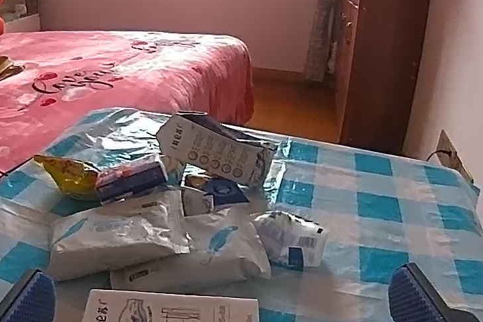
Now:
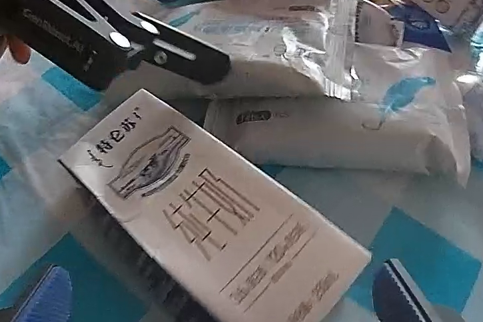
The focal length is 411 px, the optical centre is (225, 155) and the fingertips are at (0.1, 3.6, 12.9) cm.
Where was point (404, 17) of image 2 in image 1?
[213, 189]
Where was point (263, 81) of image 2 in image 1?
[139, 254]
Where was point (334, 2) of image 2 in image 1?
[167, 195]
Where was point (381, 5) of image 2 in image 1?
[196, 185]
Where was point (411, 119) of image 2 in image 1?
[227, 252]
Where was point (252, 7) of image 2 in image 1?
[119, 209]
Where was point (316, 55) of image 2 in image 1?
[165, 232]
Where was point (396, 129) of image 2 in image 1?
[219, 260]
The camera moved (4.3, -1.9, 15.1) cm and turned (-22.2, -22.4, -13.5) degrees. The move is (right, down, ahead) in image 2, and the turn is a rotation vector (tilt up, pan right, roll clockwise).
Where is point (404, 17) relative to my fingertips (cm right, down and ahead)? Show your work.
In image 1: (213, 189)
Lens distortion: too large to triangulate
Depth by eye ≈ 27.3 cm
Right of the camera ≈ 13.4 cm
Down from the camera ≈ -10.2 cm
From the fingertips = (right, down, depth) - fingertips = (13.4, -10.2, 27.3) - (0.1, 3.6, 12.9) = (13.3, -13.8, 14.4) cm
If I closed now, would that point be between the fingertips? no
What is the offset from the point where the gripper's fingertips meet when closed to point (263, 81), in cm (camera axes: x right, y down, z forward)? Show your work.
In image 1: (139, 254)
Lens distortion: too large to triangulate
Depth by eye ≈ 19.5 cm
Right of the camera = (x - centre x) × depth / focal length = (263 - 225) × 19.5 / 411 = 1.8 cm
Down from the camera = (y - centre y) × depth / focal length = (81 - 155) × 19.5 / 411 = -3.5 cm
From the fingertips = (right, down, depth) - fingertips = (1.8, -3.5, 19.5) - (0.1, 3.6, 12.9) = (1.7, -7.1, 6.6) cm
If I closed now, would that point be between the fingertips? no
